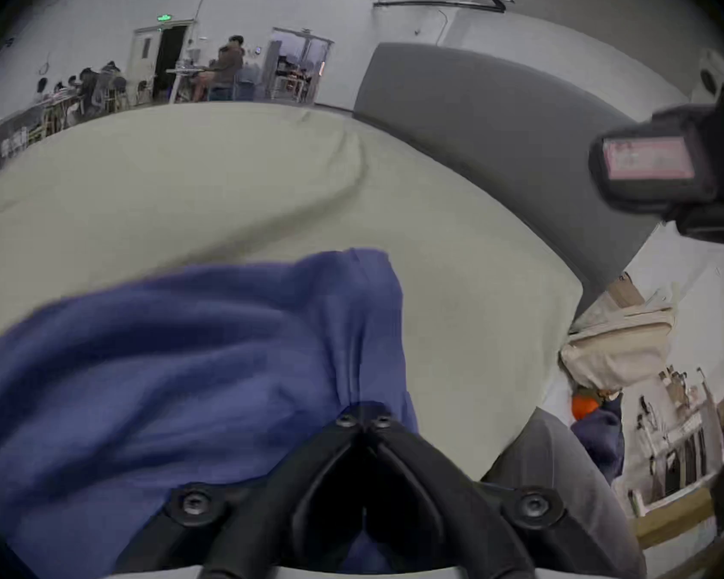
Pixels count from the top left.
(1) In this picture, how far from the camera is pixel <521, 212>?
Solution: ~63.2 centimetres.
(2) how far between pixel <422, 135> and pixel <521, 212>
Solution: ~51.5 centimetres.
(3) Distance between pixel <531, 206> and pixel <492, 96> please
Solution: ~40.9 centimetres.
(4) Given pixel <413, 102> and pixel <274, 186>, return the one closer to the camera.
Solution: Pixel <274, 186>.
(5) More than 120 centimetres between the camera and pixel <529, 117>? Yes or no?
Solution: No.
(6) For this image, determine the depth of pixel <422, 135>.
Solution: ~85.9 centimetres.
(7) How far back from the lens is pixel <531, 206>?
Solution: ~60.1 centimetres.
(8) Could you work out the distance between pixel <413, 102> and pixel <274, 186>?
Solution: ~94.1 centimetres.
